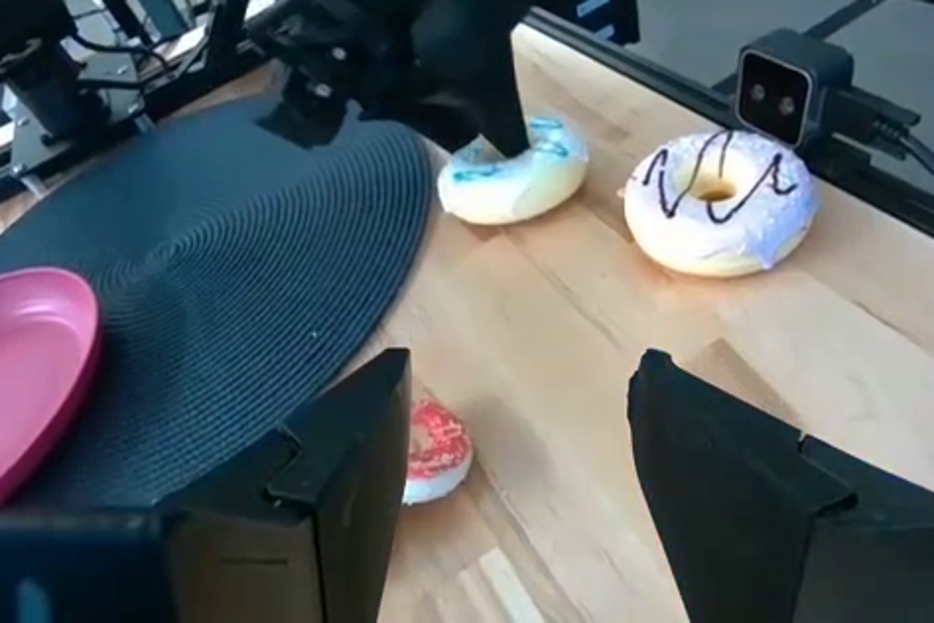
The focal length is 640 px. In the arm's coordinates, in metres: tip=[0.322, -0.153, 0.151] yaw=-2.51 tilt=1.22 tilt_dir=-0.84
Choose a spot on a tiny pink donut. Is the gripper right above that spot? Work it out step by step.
Tiny pink donut: pixel (432, 450)
Going straight down, the gripper lands: below the picture
Error right in the picture ≈ -0.062 m
Error up in the picture ≈ 0.075 m
Picture right, in the arm's axes = (cos(yaw), sin(yaw)) = (cos(-2.51), sin(-2.51)) = (-0.807, -0.590)
Picture up, in the arm's axes = (-sin(yaw), cos(yaw)) = (0.590, -0.807)
Move = error right × picture right + error up × picture up = -0.062 × (-0.807, -0.590) + 0.075 × (0.590, -0.807) = (0.094, -0.024) m
Goal = tip + move = (0.322, -0.153) + (0.094, -0.024) = (0.416, -0.177) m
Length of the move = √(0.094² + (-0.024)²) = 0.097 m
Lined up (within 0.02 m)? 0.097 ≥ 0.02, so no
